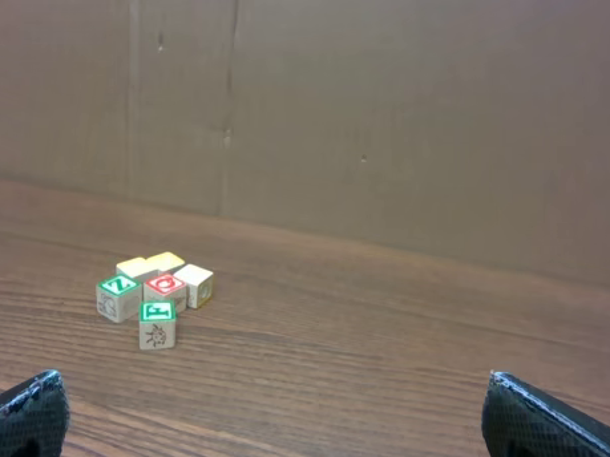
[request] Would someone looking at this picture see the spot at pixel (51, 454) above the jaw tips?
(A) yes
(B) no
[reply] B
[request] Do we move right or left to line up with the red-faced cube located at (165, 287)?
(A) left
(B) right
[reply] A
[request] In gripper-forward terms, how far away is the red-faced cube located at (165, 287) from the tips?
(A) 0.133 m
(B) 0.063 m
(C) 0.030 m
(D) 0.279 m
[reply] D
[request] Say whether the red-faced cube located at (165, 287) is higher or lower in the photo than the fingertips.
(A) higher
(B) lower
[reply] A
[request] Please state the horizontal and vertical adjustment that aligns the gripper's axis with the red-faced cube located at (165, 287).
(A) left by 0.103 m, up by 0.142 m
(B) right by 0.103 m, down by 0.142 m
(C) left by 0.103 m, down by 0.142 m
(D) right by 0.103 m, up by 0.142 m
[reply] C
